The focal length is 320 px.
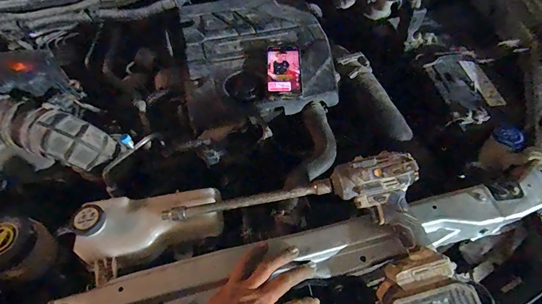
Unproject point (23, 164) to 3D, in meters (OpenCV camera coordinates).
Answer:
(-0.493, 0.026, 0.637)

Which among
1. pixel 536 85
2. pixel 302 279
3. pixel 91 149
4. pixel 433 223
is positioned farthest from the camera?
pixel 536 85

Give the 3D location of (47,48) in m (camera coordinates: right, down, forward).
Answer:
(-0.671, -0.313, 0.962)

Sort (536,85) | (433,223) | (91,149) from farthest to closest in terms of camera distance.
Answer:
1. (536,85)
2. (91,149)
3. (433,223)

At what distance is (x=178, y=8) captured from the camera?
2.750 feet

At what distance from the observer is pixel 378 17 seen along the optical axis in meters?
0.891

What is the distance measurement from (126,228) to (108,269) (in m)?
0.065

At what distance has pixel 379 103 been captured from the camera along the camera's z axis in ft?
2.215

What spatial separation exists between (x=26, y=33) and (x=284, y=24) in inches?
27.63

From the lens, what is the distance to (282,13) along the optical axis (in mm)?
826

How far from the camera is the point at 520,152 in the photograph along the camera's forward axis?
593 mm

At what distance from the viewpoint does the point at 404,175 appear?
474mm

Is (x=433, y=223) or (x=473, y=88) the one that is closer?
(x=433, y=223)

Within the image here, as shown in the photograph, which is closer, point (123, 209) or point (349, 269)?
point (349, 269)

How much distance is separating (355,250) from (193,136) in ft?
1.229

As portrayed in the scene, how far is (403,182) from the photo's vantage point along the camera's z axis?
18.84 inches

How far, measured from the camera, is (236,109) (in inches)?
25.79

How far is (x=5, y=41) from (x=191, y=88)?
59.6 cm

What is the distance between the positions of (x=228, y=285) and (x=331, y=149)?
318mm

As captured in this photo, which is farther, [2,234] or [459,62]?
[459,62]

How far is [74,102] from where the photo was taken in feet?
2.234

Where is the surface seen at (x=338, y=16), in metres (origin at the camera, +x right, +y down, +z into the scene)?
(0.191, -0.383, 0.906)

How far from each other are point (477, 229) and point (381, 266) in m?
0.188
